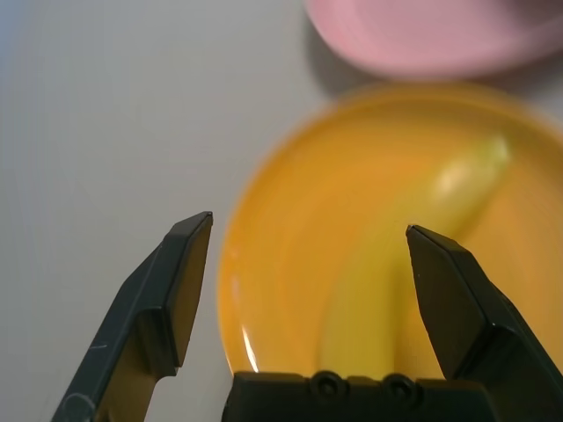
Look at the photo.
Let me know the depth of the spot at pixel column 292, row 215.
218 mm
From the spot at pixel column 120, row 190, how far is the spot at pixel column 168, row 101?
100 mm
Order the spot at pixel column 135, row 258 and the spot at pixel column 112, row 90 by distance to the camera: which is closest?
the spot at pixel column 135, row 258
